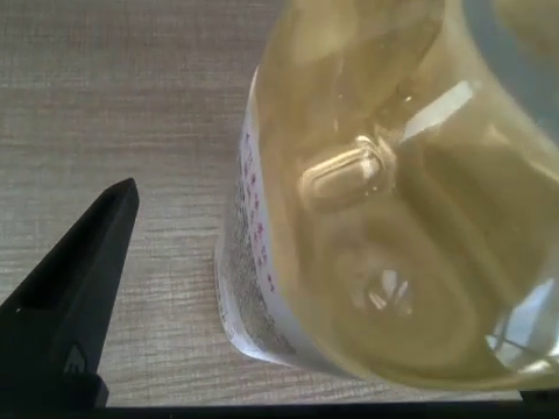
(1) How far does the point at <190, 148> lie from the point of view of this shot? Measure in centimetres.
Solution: 18.8 cm
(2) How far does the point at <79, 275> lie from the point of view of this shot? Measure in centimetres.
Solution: 8.1 cm
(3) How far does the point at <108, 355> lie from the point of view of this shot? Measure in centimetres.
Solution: 14.8 cm
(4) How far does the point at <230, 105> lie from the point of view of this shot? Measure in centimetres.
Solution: 20.3 cm
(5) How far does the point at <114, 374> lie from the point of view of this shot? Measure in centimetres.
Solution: 14.6 cm
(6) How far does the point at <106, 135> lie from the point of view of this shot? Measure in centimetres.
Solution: 18.0 cm
